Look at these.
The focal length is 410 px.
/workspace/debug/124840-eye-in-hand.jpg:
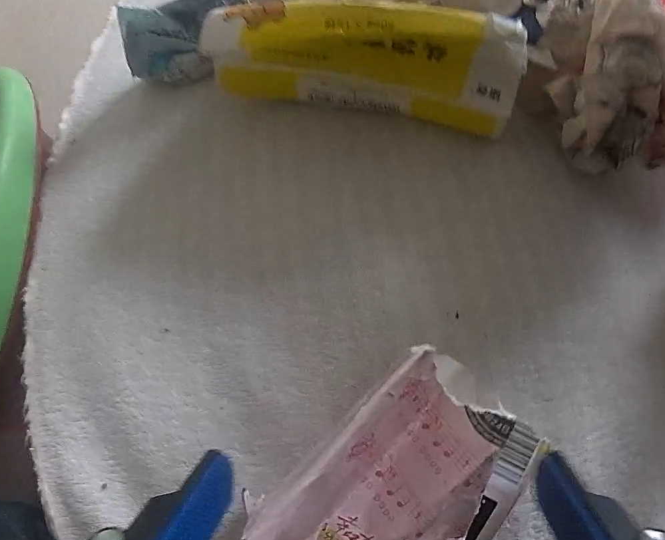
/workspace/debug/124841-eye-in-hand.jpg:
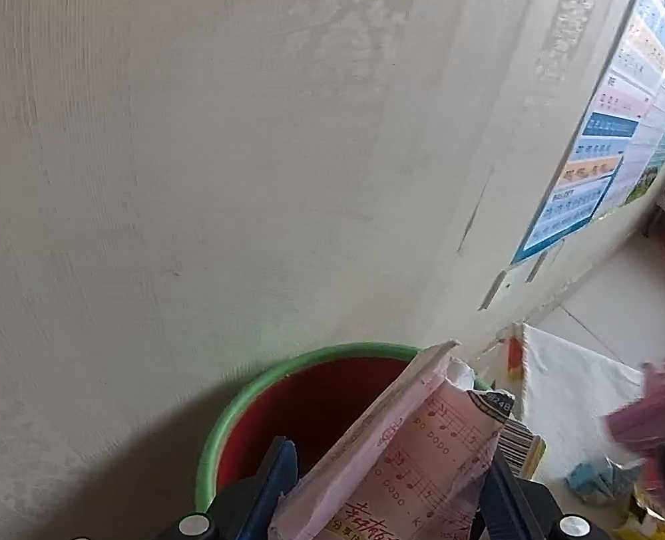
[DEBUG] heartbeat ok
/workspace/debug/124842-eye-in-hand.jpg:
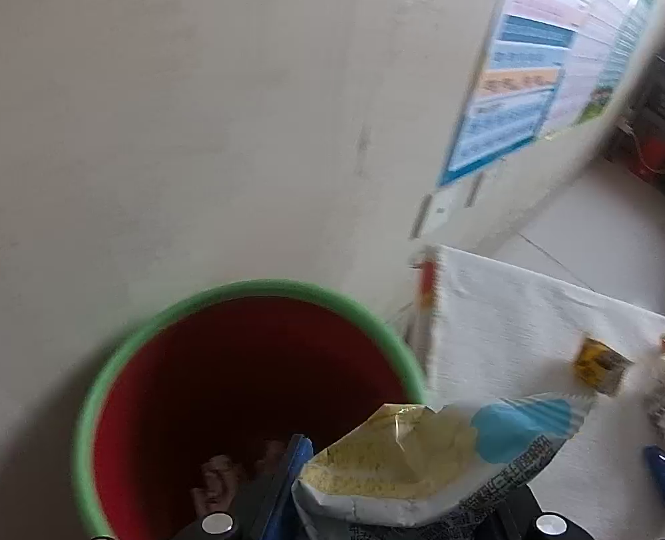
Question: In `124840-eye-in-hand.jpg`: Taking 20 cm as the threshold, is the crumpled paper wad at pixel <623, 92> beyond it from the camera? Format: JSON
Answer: {"value": false}

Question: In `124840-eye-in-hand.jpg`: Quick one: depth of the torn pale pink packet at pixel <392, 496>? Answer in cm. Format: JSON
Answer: {"value_cm": 8.1}

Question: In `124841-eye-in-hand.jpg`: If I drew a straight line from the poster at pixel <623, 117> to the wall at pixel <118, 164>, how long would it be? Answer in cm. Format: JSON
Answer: {"value_cm": 75.0}

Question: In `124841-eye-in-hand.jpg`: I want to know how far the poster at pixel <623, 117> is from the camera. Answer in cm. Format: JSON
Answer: {"value_cm": 55.7}

